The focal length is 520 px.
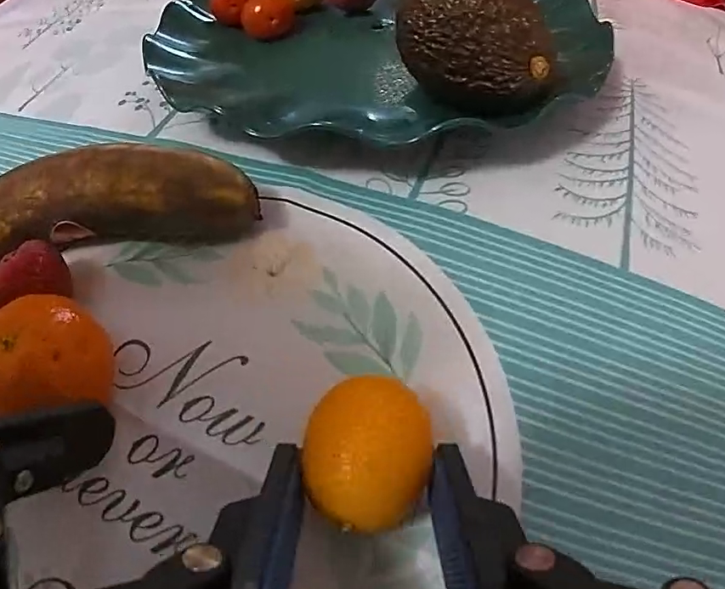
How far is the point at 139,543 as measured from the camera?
0.392 feet

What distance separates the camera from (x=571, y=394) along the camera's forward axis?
5.50 inches

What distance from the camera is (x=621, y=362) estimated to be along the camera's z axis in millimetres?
145

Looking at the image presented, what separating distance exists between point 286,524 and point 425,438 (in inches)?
1.47

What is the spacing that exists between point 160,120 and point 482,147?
151 millimetres

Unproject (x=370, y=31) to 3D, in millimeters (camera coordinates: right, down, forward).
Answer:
(4, -141, 253)

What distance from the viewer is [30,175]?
0.532 feet

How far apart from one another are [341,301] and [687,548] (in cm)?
12.8

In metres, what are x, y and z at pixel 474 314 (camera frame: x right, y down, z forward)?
(0.034, 0.006, 0.157)

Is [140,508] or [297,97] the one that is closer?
[140,508]

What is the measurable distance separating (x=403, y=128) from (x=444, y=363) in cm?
9.1

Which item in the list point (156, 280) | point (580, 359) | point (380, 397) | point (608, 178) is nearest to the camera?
point (380, 397)

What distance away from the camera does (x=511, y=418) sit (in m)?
0.137

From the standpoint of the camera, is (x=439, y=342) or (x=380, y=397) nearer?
(x=380, y=397)

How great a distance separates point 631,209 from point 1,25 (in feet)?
1.847

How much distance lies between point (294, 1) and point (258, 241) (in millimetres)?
174

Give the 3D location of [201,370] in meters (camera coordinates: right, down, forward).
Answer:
(-0.049, 0.023, 0.150)

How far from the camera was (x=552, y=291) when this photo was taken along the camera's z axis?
0.527ft

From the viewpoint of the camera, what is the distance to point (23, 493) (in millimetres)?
88

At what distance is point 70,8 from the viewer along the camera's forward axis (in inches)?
14.21

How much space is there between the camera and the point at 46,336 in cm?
12.0

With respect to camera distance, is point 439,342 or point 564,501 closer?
point 564,501

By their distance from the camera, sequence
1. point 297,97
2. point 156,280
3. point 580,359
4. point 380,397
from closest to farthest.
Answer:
1. point 380,397
2. point 580,359
3. point 156,280
4. point 297,97
